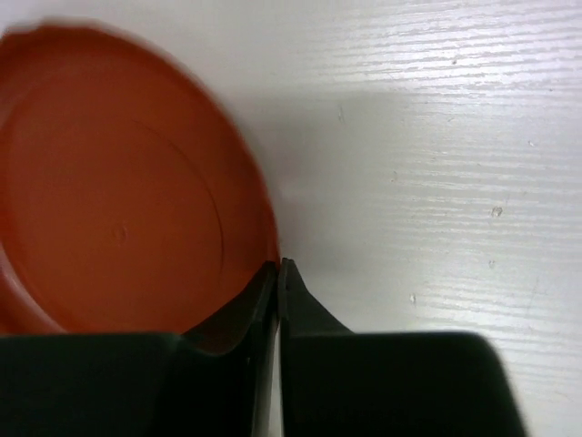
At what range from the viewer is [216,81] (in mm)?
143

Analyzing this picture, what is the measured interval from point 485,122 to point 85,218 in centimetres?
17.9

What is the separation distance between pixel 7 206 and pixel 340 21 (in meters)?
0.18

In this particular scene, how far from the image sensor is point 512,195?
13.3 centimetres

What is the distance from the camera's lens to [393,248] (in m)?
0.15

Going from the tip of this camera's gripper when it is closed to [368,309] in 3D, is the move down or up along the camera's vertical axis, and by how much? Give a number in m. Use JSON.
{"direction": "down", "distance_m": 0.019}

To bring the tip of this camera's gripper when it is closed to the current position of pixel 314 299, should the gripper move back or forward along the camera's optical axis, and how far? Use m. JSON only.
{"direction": "back", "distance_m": 0.050}

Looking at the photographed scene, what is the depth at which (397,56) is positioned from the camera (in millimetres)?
127

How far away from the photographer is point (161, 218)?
0.537ft

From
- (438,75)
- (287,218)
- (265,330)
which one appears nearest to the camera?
(265,330)

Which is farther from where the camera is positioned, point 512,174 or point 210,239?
point 210,239

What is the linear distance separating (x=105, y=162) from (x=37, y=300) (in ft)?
0.31

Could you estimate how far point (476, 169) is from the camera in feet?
0.44

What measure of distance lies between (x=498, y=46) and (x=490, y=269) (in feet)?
0.27

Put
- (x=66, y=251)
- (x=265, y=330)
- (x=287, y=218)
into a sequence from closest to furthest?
(x=265, y=330) < (x=287, y=218) < (x=66, y=251)

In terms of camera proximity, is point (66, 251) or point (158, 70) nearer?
point (158, 70)

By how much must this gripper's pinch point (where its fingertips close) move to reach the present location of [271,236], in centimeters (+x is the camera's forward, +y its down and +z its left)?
(0.5, -1.3, 0.4)

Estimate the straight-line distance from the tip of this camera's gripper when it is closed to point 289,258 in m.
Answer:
0.01

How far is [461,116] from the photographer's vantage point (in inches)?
5.07

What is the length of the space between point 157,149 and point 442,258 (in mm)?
128

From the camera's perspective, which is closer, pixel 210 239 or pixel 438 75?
pixel 438 75

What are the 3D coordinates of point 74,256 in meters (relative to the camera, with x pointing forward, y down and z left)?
(0.181, 0.018, 0.111)

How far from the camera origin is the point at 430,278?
14.8 centimetres

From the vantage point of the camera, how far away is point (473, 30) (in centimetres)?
12.1

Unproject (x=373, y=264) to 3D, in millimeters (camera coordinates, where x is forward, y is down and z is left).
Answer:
(151, 18, -34)

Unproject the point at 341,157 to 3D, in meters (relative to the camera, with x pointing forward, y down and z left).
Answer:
(0.142, -0.025, -0.019)

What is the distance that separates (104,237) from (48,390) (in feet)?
0.53
